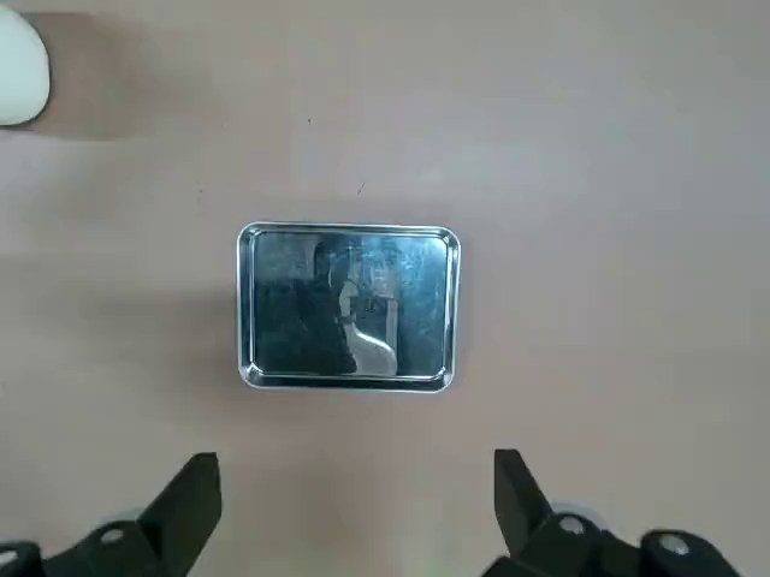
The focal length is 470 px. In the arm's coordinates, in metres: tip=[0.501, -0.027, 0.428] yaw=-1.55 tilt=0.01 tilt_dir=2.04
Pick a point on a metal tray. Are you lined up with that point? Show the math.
Metal tray: pixel (349, 305)
Spot straight below the gripper: (384, 293)
Gap right in the image ≈ -0.043 m
Gap up in the image ≈ -0.015 m
Image right, in the arm's axes = (cos(yaw), sin(yaw)) = (cos(-1.55), sin(-1.55)) = (0.021, -1.000)
Image up, in the arm's axes = (-sin(yaw), cos(yaw)) = (1.000, 0.021)
Move = gap right × image right + gap up × image up = -0.043 × (0.021, -1.000) + (-0.015) × (1.000, 0.021) = (-0.016, 0.043) m
Target = tip + move = (0.501, -0.027) + (-0.016, 0.043) = (0.485, 0.016) m
Distance to move = √((-0.016)² + 0.043²) = 0.046 m
Lined up (within 0.02 m)? 0.046 ≥ 0.02, so no
